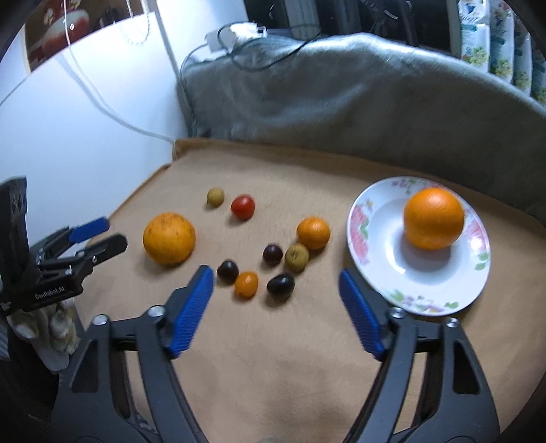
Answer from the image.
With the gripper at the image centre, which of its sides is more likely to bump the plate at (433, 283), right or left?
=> right
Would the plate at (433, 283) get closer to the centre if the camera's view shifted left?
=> no
